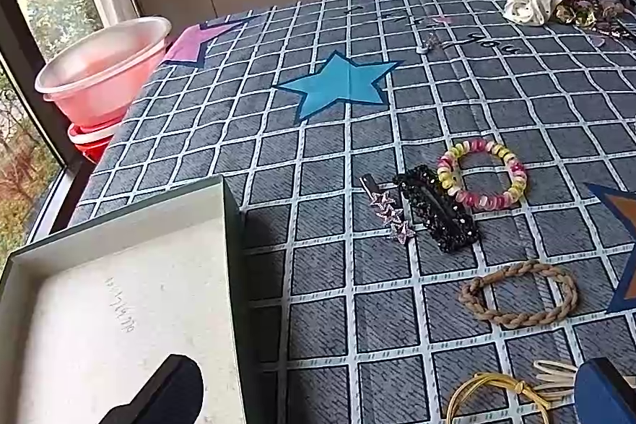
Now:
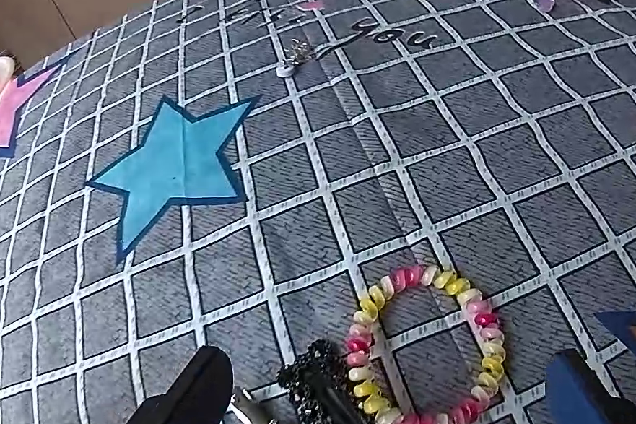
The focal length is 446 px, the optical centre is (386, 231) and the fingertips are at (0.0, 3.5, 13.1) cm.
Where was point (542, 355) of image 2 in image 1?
[548, 195]
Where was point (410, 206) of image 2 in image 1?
[486, 120]
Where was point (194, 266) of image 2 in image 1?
[351, 128]
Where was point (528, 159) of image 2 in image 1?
[560, 112]
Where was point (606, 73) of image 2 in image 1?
[625, 82]
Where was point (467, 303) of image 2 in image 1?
[508, 159]
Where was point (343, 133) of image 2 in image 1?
[453, 84]
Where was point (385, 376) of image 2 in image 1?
[457, 180]
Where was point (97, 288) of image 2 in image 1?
[277, 133]
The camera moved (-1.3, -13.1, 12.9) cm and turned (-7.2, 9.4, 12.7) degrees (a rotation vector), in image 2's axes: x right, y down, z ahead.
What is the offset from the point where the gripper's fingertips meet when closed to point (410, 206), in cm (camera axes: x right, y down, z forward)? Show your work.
Match in image 1: (486, 120)
Lens distortion: small
Without the rotation = (486, 120) rotated by (7.2, -9.4, -12.7) degrees = (381, 49)
Shift in y = 49 - 206 = -157 px
Pixels from centre = 49 - 231 = -182 px
Depth = (focal length × move down - pixels from centre × move ahead) / shift = (446 × (-13.1) - (-182) × 12.9) / (-157) = (-5842.6 - (-2347.8)) / (-157) = -3494.8 / (-157) = 22.3 cm
Right of the camera = (x - centre x) × depth / focal length = (410 - 386) × 22.3 / 446 = 1.2 cm
Down from the camera = (y - centre y) × depth / focal length = (206 - 231) × 22.3 / 446 = -1.2 cm
From the fingertips = (right, down, depth) - fingertips = (1.2, -1.2, 22.3) - (0.0, 3.5, 13.1) = (1.2, -4.7, 9.2) cm
Is that point where the fingertips would close? no
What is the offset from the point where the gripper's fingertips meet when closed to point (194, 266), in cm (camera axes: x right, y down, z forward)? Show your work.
Match in image 1: (351, 128)
Lens distortion: significant, but it mostly cancels in the depth
Without the rotation = (351, 128) rotated by (7.2, -9.4, -12.7) degrees = (243, 82)
Shift in y = 82 - 266 = -184 px
Pixels from centre = 82 - 231 = -149 px
Depth = (focal length × move down - pixels from centre × move ahead) / shift = (446 × (-13.1) - (-149) × 12.9) / (-184) = (-5842.6 - (-1922.1)) / (-184) = -3920.5 / (-184) = 21.3 cm
Right of the camera ≈ -9.8 cm
Down from the camera ≈ 1.8 cm
From the fingertips = (right, down, depth) - fingertips = (-9.8, 1.8, 21.3) - (0.0, 3.5, 13.1) = (-9.8, -1.7, 8.2) cm
Is that point where the fingertips would close? no
